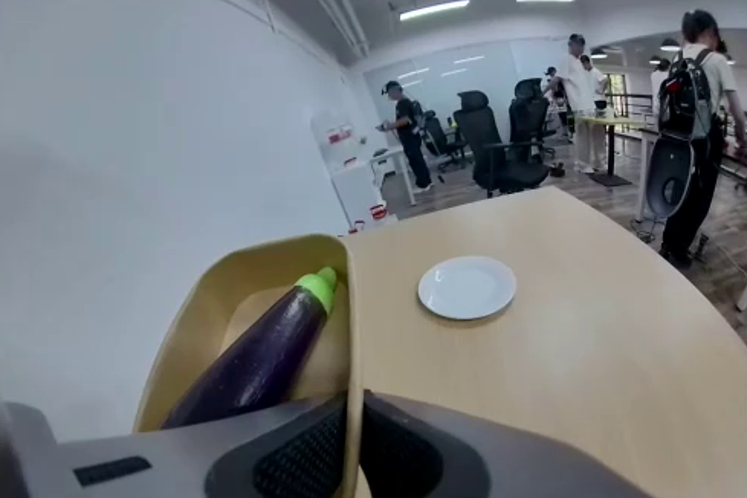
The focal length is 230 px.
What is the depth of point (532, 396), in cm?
17.9
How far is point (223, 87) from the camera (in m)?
0.721
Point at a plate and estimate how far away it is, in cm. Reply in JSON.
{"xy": [465, 287], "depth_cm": 33.5}
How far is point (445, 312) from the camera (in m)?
0.312
